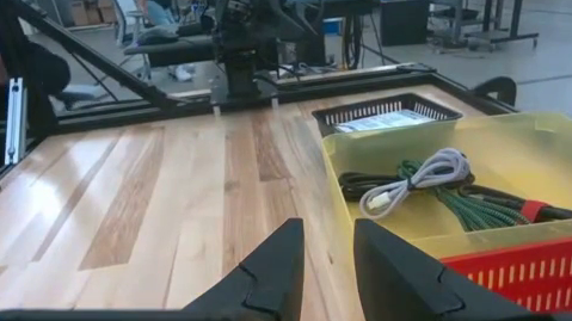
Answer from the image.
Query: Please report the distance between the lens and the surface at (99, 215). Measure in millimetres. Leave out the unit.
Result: 439
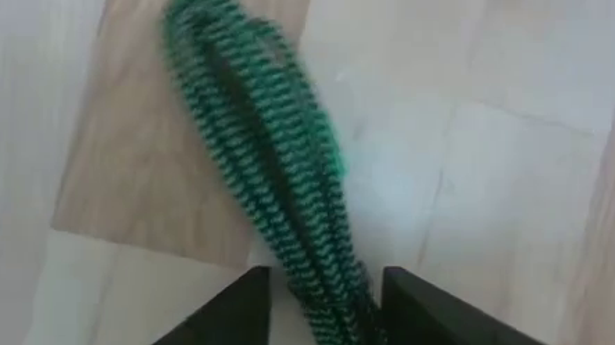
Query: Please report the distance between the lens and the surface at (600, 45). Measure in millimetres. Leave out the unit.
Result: 123
